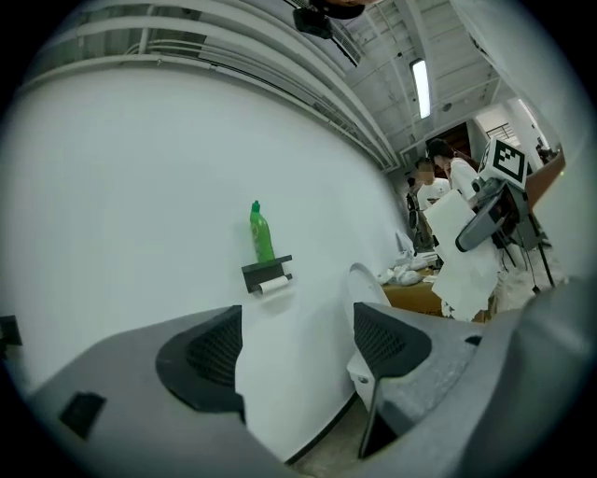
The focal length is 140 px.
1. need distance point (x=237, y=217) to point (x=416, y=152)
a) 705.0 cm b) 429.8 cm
b
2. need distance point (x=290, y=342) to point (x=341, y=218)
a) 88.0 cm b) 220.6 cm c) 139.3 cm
a
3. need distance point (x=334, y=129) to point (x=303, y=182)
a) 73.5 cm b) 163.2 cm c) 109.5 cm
b
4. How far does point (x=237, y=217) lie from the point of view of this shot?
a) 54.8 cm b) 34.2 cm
a
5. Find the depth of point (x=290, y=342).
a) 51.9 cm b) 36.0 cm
a
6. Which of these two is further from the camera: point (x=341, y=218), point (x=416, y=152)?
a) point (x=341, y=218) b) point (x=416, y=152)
b
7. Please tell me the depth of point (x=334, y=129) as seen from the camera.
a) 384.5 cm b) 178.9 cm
b
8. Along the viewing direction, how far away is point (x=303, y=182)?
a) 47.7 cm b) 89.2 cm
b
